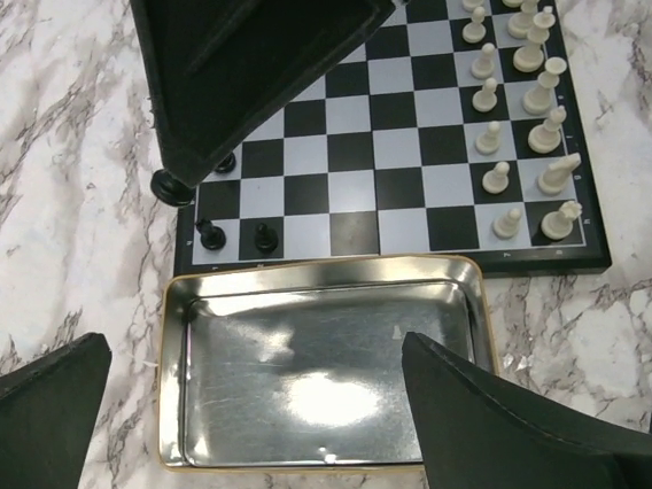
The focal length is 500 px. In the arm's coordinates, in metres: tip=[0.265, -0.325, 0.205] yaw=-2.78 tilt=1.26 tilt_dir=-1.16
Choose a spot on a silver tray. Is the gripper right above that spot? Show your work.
Silver tray: at (281, 385)
Spot straight below the gripper: (312, 415)
Error right in the picture: about -0.019 m
Error up in the picture: about 0.019 m
Picture right, in the arm's axes = (cos(yaw), sin(yaw)) = (cos(-2.78), sin(-2.78)) = (-0.935, -0.354)
Picture up, in the arm's axes = (-sin(yaw), cos(yaw)) = (0.354, -0.935)
Move = error right * picture right + error up * picture up = -0.019 * (-0.935, -0.354) + 0.019 * (0.354, -0.935) = (0.024, -0.011) m
New position = tip + move = (0.265, -0.325) + (0.024, -0.011) = (0.289, -0.336) m
Length of the move = sqrt(0.024^2 + (-0.011)^2) = 0.026 m
Lined up (within 0.02 m)? 0.026 >= 0.02, so no
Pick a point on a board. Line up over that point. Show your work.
Board: at (359, 171)
Spot straight below the gripper: (312, 415)
Error right in the picture: about 0.041 m
Error up in the picture: about 0.163 m
Picture right, in the arm's axes = (cos(yaw), sin(yaw)) = (cos(-2.78), sin(-2.78)) = (-0.935, -0.354)
Picture up, in the arm's axes = (-sin(yaw), cos(yaw)) = (0.354, -0.935)
Move = error right * picture right + error up * picture up = 0.041 * (-0.935, -0.354) + 0.163 * (0.354, -0.935) = (0.019, -0.167) m
New position = tip + move = (0.265, -0.325) + (0.019, -0.167) = (0.284, -0.492) m
Length of the move = sqrt(0.019^2 + (-0.167)^2) = 0.168 m
Lined up before the move (within 0.02 m)? 0.168 >= 0.02, so no
